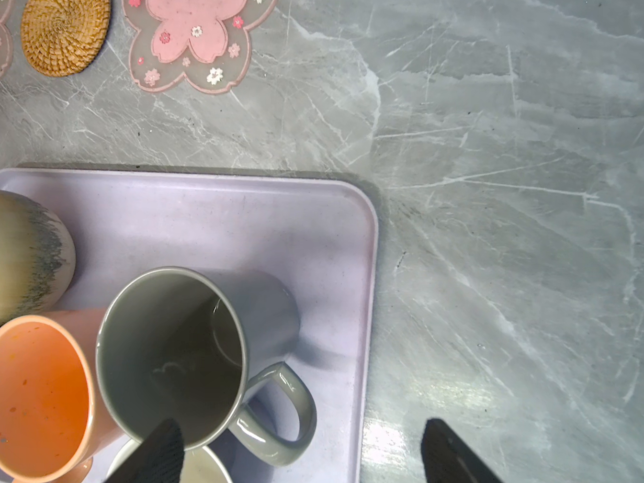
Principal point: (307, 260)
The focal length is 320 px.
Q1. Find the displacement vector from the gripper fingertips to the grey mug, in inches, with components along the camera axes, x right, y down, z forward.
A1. (-3.1, 0.2, 5.9)

